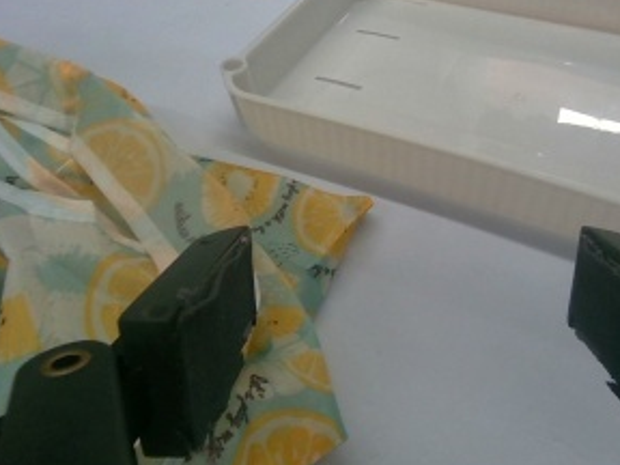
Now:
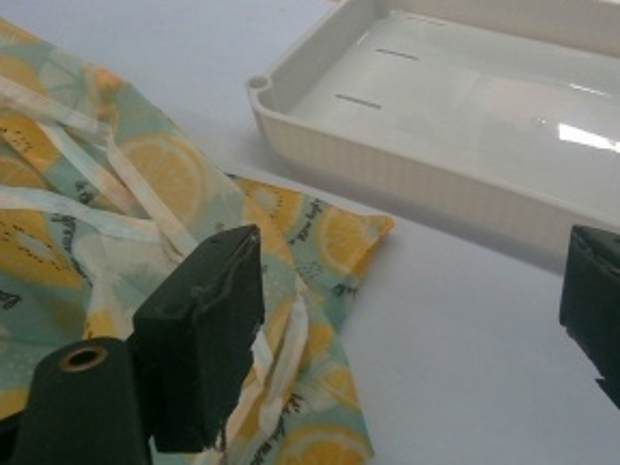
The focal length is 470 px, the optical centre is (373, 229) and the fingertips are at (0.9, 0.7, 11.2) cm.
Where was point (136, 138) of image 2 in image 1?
[95, 125]
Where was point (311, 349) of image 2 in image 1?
[278, 331]
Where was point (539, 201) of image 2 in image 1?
[519, 174]
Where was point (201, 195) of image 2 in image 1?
[160, 176]
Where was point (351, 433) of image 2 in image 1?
[321, 417]
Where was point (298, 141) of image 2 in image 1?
[276, 122]
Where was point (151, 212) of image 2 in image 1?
[111, 198]
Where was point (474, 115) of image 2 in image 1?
[460, 94]
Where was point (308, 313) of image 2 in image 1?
[278, 294]
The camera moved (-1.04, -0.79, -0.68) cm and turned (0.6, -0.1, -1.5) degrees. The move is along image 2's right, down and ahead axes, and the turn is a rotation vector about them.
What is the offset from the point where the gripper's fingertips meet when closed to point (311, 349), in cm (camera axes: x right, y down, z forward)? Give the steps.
Match in image 1: (278, 331)
Lens distortion: small
Without the rotation = (278, 331) rotated by (-0.6, 0.1, 1.5) degrees = (276, 334)
Parallax in x = 276 − 311 = -35 px
Pixels from centre = 276 − 373 = -97 px
Depth = (focal length × move right − pixels from centre × move ahead) ÷ parallax = (470 × (-1.04) − (-97) × (-0.68)) ÷ (-35) = (-488.8 − 65.96) ÷ (-35) = -554.76 ÷ (-35) = 15.9 cm
Right of the camera = (x − centre x) × depth ÷ focal length = (311 − 373) × 15.9 ÷ 470 = -2.1 cm
Down from the camera = (y − centre y) × depth ÷ focal length = (349 − 229) × 15.9 ÷ 470 = 4.1 cm
From the fingertips = (right, down, depth) − fingertips = (-2.1, 4.1, 15.9) − (0.9, 0.7, 11.2) = (-3.0, 3.4, 4.7) cm
Between the fingers? no
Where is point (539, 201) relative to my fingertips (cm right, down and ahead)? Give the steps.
Match in image 1: (519, 174)
Lens distortion: small
Without the rotation = (519, 174) rotated by (-0.6, 0.1, 1.5) degrees = (521, 183)
Parallax in x = 521 − 539 = -18 px
Pixels from centre = 521 − 373 = 148 px
Depth = (focal length × move right − pixels from centre × move ahead) ÷ parallax = (470 × (-1.04) − 148 × (-0.68)) ÷ (-18) = (-488.8 − (-100.64)) ÷ (-18) = -388.16 ÷ (-18) = 21.6 cm
Right of the camera = (x − centre x) × depth ÷ focal length = (539 − 373) × 21.6 ÷ 470 = 7.6 cm
Down from the camera = (y − centre y) × depth ÷ focal length = (201 − 229) × 21.6 ÷ 470 = -1.3 cm
From the fingertips = (right, down, depth) − fingertips = (7.6, -1.3, 21.6) − (0.9, 0.7, 11.2) = (6.7, -2.0, 10.4) cm
Between the fingers? no
